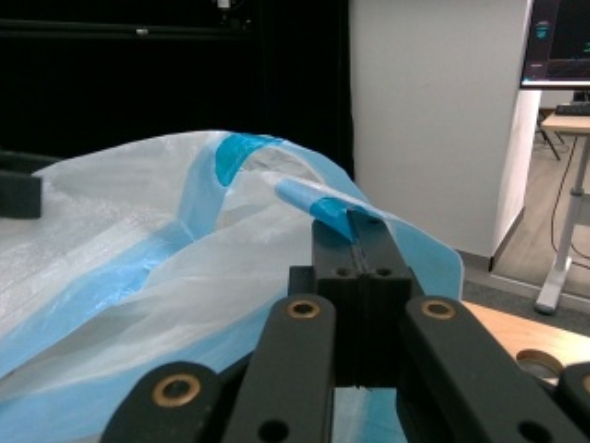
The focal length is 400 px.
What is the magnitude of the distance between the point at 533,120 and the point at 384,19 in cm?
94.4

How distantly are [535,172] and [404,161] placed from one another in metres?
1.857

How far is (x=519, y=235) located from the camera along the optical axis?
210.9 cm

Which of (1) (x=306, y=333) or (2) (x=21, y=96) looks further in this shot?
(2) (x=21, y=96)

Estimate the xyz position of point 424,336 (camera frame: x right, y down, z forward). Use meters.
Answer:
(0.021, 0.019, 0.063)

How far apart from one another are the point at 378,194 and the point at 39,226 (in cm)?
189.0

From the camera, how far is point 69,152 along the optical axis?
45.44 inches

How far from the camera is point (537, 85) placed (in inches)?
60.61

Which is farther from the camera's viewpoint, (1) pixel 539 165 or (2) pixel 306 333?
(1) pixel 539 165

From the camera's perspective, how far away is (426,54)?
1669mm

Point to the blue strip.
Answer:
(327, 211)

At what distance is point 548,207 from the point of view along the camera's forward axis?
2.442 m

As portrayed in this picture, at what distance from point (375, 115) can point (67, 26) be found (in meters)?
1.292

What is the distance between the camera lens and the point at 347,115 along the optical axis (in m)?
1.807

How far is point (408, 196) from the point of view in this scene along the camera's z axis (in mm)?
1932

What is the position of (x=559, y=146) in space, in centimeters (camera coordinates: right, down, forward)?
(258.6, -73.0, 379.1)

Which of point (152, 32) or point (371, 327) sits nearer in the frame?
point (371, 327)

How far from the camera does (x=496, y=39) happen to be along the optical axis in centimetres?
150.7
